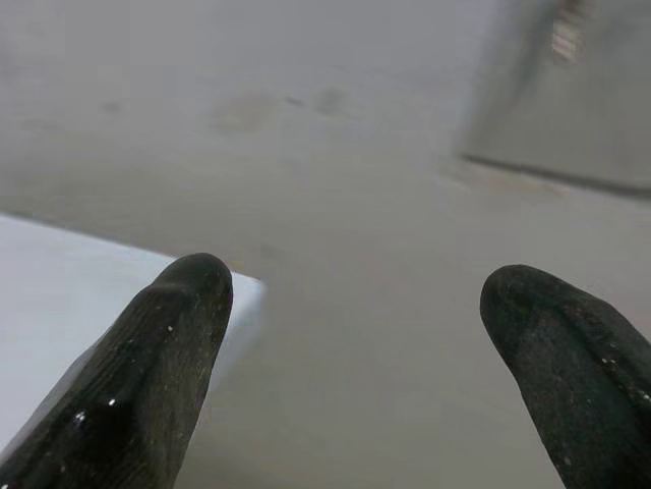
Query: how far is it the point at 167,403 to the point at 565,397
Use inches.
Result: 2.7
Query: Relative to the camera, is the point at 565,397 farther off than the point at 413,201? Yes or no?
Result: No
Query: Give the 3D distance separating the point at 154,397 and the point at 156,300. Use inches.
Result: 0.7
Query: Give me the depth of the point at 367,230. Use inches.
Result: 18.1
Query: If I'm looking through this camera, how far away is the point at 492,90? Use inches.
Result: 14.8
